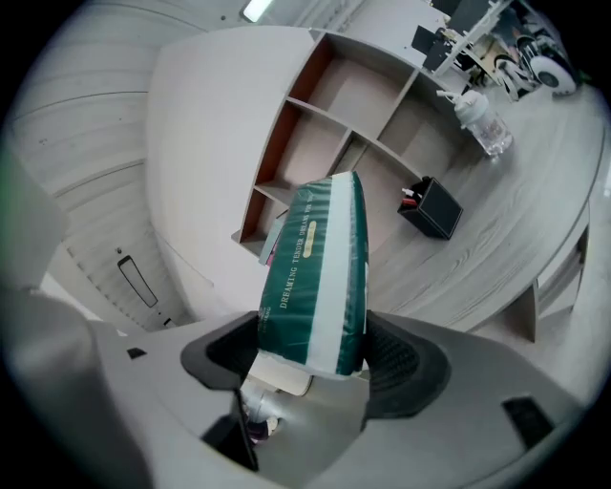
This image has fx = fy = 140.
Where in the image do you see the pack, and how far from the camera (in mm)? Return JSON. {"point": [320, 257], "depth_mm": 88}
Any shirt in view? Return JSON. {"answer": false}
